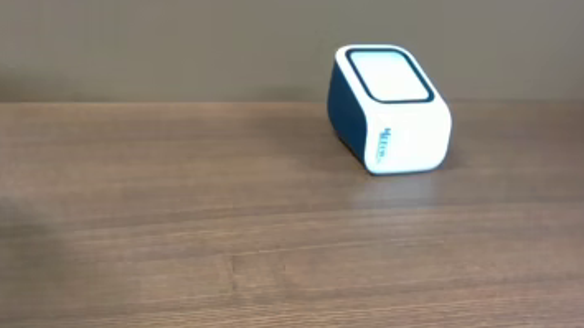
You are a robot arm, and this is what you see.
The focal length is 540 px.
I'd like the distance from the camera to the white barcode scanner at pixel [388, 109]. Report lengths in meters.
~0.479 m.
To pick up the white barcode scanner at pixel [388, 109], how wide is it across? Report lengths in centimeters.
~11.2 cm.
